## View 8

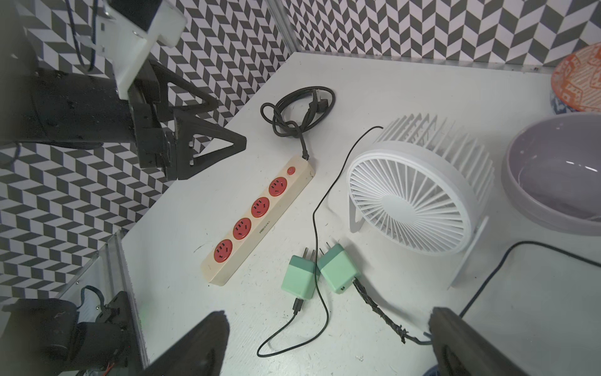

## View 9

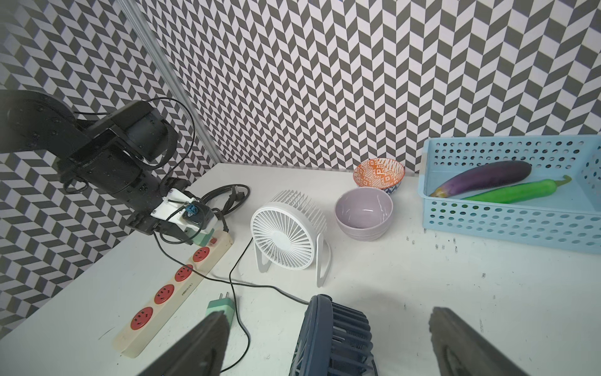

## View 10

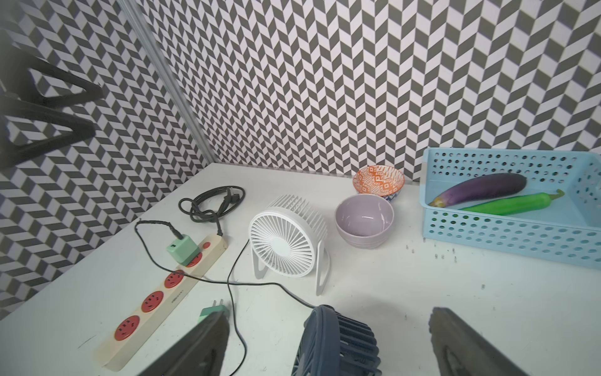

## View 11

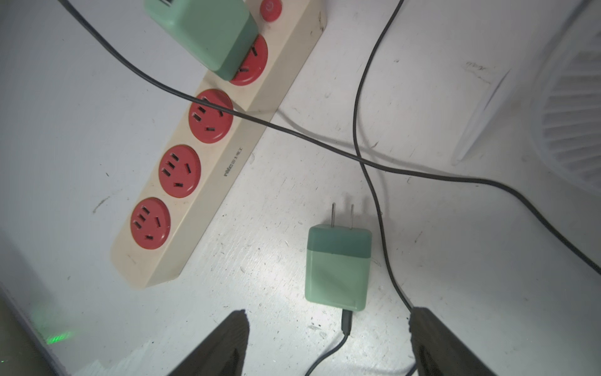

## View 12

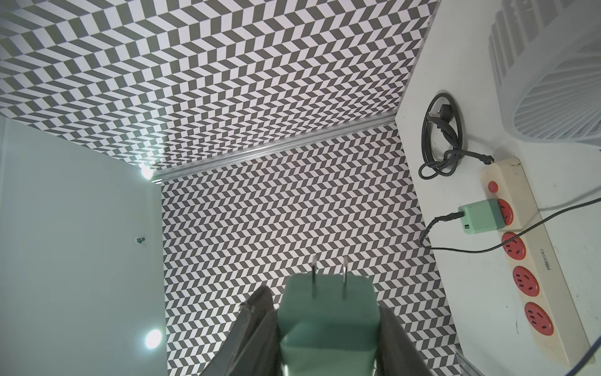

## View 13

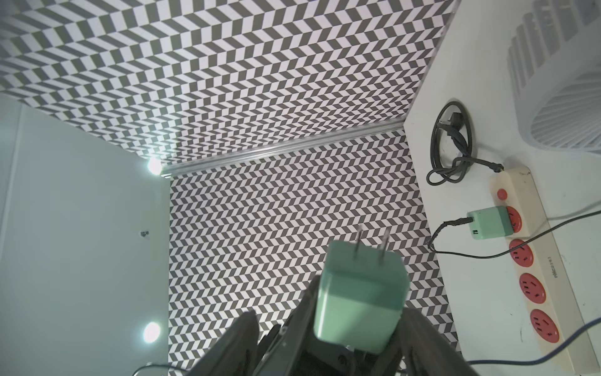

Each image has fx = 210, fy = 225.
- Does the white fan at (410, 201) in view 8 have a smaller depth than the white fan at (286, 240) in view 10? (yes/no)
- Yes.
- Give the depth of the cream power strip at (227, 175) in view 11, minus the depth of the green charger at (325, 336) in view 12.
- 10 centimetres.
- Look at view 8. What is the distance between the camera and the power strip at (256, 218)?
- ~36 centimetres.
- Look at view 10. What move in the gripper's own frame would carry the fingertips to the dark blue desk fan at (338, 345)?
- Right 2 centimetres / down 11 centimetres / forward 5 centimetres.
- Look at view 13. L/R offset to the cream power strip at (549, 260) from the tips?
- Right 30 centimetres.
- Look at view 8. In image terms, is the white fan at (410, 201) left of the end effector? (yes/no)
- No.
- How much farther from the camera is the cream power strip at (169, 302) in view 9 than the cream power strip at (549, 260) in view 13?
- 13 centimetres.
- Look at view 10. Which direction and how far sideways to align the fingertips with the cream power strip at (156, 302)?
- Left 29 centimetres.
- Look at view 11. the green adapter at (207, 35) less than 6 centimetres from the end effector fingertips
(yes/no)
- No.
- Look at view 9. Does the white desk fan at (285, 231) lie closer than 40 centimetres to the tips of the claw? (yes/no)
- Yes.
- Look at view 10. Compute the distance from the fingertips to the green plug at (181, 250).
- ~41 centimetres.
